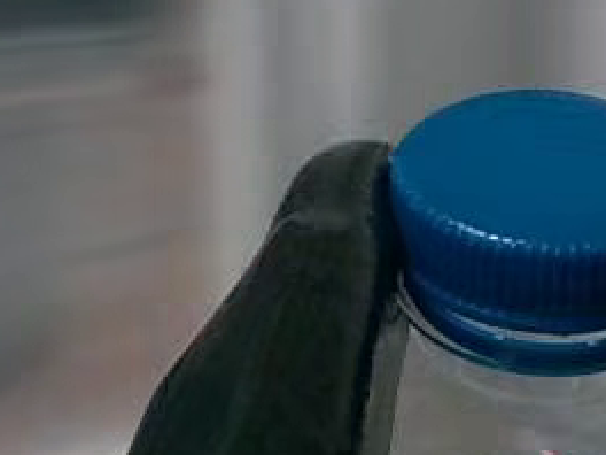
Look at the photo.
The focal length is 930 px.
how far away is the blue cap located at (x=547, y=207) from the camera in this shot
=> Close to 7.7 cm.
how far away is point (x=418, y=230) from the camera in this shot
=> Close to 8.0 cm.
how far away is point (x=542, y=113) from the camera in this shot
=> Close to 9.1 cm.
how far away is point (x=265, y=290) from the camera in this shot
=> Close to 7.1 cm.
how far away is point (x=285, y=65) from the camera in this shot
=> Close to 30.3 cm.
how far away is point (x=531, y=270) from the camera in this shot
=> Close to 7.3 cm.
